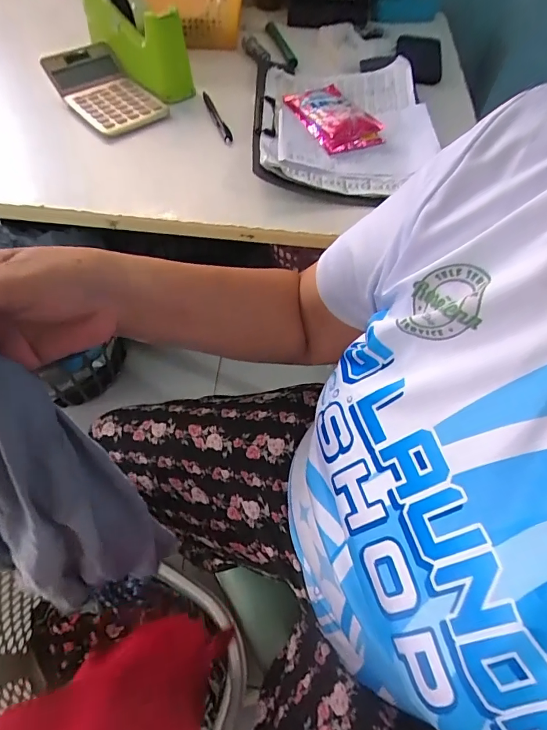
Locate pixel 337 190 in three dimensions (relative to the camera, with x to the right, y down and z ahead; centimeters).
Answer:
(8.2, -22.4, 55.4)

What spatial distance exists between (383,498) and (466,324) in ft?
0.386

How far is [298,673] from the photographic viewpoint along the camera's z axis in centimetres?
44.4

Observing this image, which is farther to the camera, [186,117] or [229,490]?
[186,117]

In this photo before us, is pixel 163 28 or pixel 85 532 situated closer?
pixel 85 532

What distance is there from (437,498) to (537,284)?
0.413ft

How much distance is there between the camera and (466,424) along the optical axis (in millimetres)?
236

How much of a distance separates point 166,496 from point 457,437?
0.390 metres

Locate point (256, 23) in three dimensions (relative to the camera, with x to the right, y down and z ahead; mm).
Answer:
(-33, -680, 859)

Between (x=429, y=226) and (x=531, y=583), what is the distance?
195 mm

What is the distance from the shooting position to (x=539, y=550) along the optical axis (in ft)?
0.662

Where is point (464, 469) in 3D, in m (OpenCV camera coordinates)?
(0.104, 0.057, 0.235)

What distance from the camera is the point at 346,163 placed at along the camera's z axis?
0.581 meters

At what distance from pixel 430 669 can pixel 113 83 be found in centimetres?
79.0

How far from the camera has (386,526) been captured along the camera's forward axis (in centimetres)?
26.7

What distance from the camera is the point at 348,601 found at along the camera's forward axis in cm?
32.6

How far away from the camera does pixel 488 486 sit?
0.736 feet

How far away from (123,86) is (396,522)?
70.2 centimetres

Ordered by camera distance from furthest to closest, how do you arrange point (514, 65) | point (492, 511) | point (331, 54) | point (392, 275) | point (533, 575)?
point (514, 65), point (331, 54), point (392, 275), point (492, 511), point (533, 575)

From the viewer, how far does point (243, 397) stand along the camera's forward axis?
593mm

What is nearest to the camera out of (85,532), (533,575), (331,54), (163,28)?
(533,575)

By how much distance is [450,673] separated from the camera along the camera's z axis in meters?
0.226

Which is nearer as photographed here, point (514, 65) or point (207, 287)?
point (207, 287)
